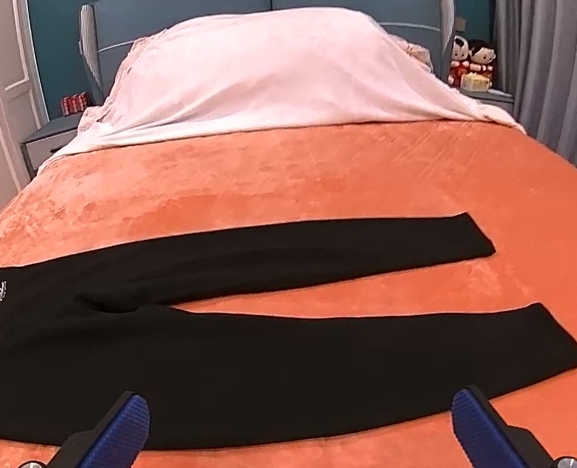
(1) Which is at less depth: the surface at [295, 291] or the surface at [398, 347]?
Solution: surface at [398, 347]
(2) Say how far the surface at [295, 291] is from the surface at [540, 134]. I need it in cm. Leave out the unit.
Solution: 183.9
(3) For this image, is the camera closer to the surface at [376, 401] or not, when compared with the surface at [540, 134]? Return a boolean.
Solution: true
(4) In this picture, how far from the camera is the surface at [298, 0] (cm)? Leave out the unit.
Solution: 166.0
(5) depth of the surface at [332, 32]
I need it in cm. Leave out the unit.
Solution: 116.2
(6) Depth reading at the surface at [43, 169] (cm)? Leave out the unit.
Solution: 109.3
